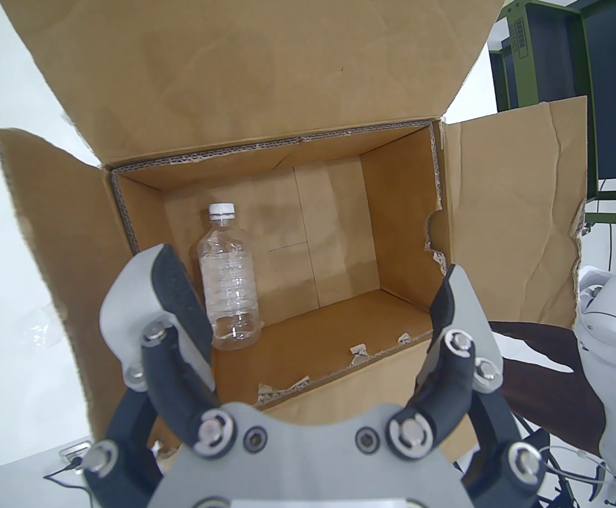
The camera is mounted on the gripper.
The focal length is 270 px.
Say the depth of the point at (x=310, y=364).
11.3 in

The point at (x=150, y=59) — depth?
5.5 in

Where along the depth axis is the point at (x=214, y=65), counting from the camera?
6.1 in

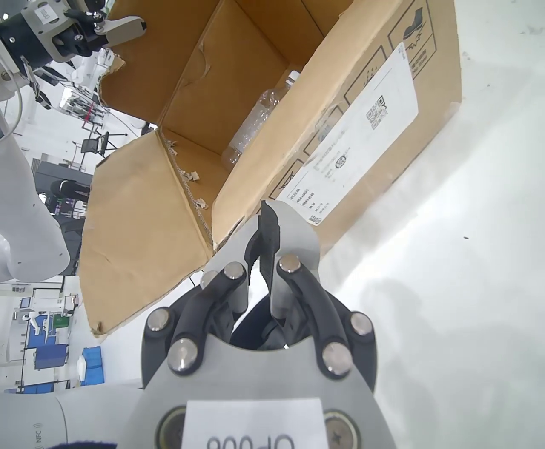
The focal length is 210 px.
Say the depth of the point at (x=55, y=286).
175.6 in

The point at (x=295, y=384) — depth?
2.1 in

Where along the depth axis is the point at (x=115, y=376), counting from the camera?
92.3 in

